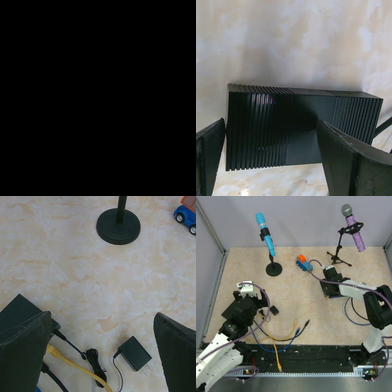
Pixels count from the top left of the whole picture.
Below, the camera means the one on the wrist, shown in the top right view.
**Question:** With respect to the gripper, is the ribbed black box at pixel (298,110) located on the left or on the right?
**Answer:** Right

